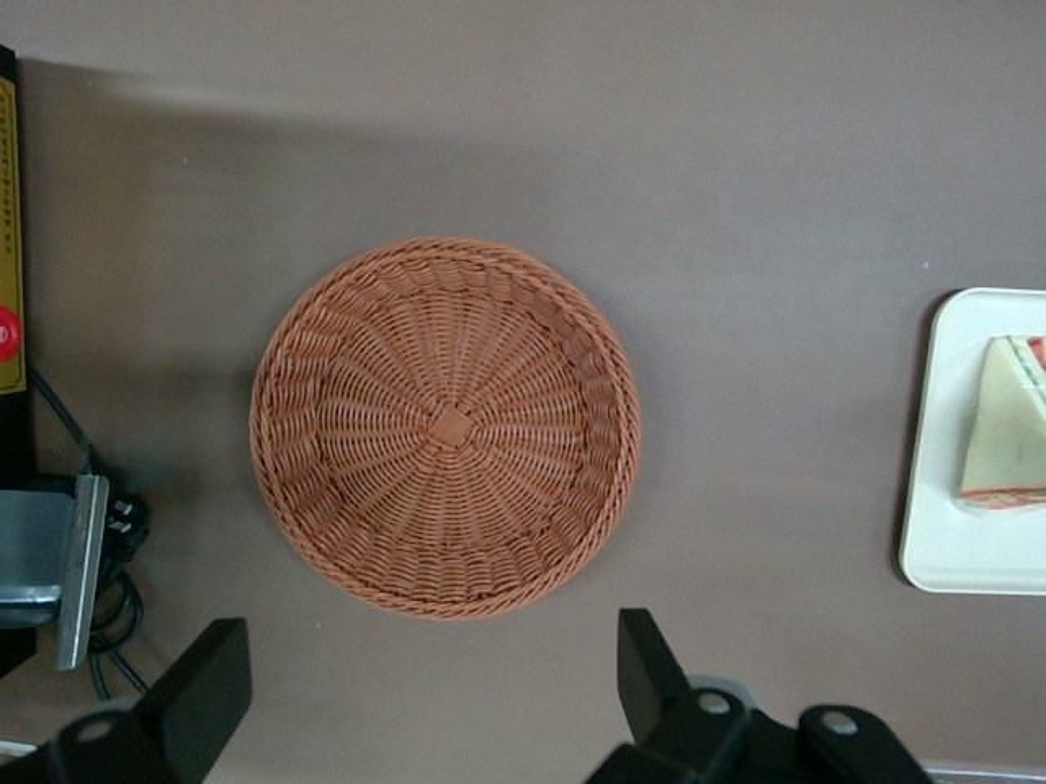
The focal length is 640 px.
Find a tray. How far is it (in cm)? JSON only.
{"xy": [956, 547], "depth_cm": 55.7}
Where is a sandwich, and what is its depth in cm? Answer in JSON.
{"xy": [1014, 428], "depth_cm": 53.8}
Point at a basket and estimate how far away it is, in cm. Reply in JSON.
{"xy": [445, 428], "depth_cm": 52.1}
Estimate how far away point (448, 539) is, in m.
0.535
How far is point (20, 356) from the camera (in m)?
0.499
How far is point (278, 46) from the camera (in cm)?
48.6
